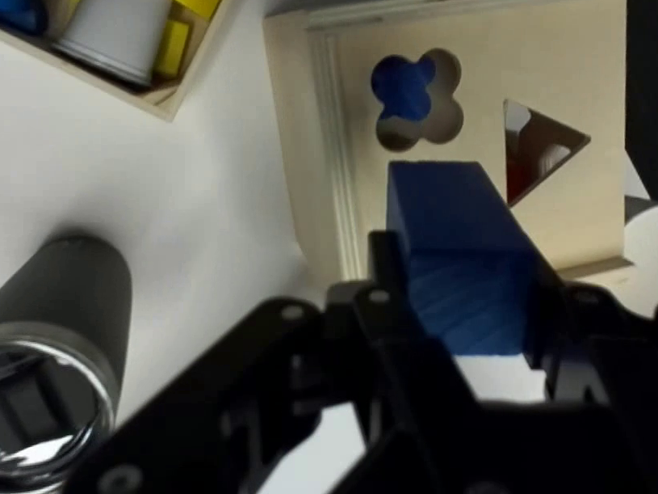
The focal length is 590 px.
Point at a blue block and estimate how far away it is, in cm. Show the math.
Location: (467, 250)
Edges: (403, 258), (537, 258)
Apparent span = 537 - 403 = 134 px
Physical span: about 3.2 cm
Distance = focal length * physical span / apparent span = 590 * 3.2 / 134 = 14.1 cm
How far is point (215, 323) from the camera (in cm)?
37.9
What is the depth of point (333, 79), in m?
0.231
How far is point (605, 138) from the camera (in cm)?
27.7
